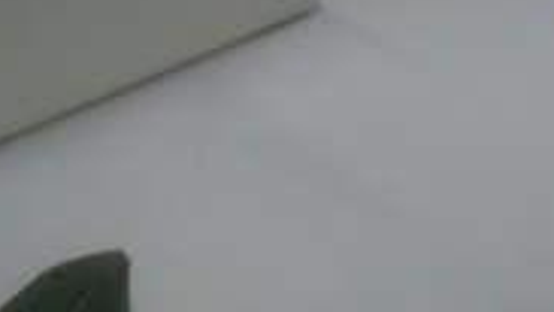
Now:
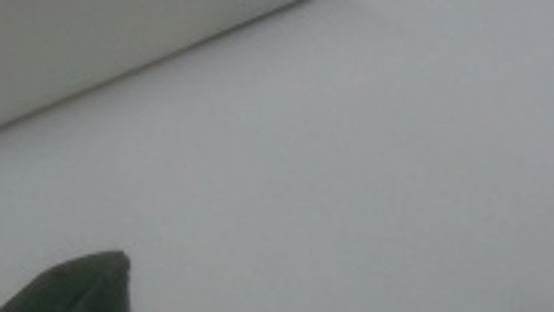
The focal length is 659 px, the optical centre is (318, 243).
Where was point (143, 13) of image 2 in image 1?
[143, 29]
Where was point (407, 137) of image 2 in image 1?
[403, 151]
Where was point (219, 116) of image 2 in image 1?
[218, 130]
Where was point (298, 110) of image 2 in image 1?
[296, 124]
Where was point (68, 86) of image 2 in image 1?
[68, 100]
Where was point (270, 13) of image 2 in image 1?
[268, 29]
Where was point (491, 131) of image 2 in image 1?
[487, 145]
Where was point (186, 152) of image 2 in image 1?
[185, 166]
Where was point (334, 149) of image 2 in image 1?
[332, 163]
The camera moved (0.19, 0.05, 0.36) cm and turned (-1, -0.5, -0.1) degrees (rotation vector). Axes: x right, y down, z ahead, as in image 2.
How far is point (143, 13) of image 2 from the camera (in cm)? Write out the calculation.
Match in image 1: (143, 29)
Lens distortion: small
Without the rotation = (143, 29) rotated by (1, 0.5, 0.1) degrees = (149, 16)
Parallax in x = 149 - 143 = 6 px, too small to triangulate
Depth by eye ≈ 34.3 cm
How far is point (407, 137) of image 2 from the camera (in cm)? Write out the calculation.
Match in image 1: (403, 151)
Lens distortion: small
Without the rotation = (403, 151) rotated by (1, 0.5, 0.1) degrees = (409, 139)
Parallax in x = 409 - 407 = 2 px, too small to triangulate
Depth by eye ≈ 30.6 cm
